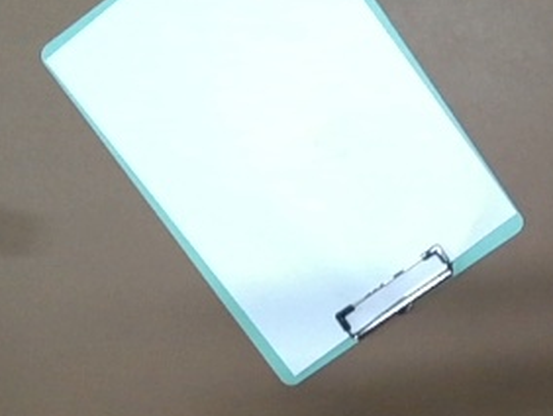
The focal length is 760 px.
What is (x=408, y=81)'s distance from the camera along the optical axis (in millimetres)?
553

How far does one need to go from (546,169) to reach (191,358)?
30.6 cm

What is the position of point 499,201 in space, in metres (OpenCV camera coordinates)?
(0.165, -0.006, 0.549)

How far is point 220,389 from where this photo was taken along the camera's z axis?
59.6 cm

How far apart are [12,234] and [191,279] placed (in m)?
0.14

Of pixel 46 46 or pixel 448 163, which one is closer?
pixel 448 163

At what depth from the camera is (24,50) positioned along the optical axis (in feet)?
1.97

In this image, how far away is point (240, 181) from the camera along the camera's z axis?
0.58 meters

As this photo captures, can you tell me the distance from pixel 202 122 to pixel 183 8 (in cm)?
8.2

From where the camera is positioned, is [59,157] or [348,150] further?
[59,157]

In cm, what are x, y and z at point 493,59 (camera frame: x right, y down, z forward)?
(15.7, -10.7, 54.4)

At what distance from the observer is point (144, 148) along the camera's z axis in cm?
59.0

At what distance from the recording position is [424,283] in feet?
1.82

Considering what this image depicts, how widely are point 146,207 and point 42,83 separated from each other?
0.12m

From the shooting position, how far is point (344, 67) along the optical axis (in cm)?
56.1

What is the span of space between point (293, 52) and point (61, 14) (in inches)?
6.70

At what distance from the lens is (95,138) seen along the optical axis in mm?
596

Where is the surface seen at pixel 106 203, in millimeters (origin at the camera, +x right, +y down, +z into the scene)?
(-124, -2, 598)

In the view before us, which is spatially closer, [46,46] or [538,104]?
[538,104]

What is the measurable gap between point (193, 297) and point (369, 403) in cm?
15.8

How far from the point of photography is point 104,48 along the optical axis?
58.9 centimetres
